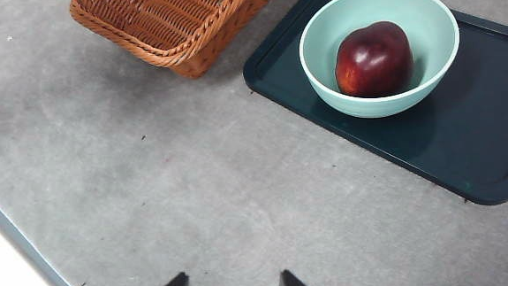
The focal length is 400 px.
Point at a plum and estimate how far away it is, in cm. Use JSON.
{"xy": [375, 59], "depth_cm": 31.2}
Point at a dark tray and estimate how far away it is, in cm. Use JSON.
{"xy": [464, 159], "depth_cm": 31.5}
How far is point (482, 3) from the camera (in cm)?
37.7
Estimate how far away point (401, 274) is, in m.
0.296
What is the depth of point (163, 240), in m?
0.359
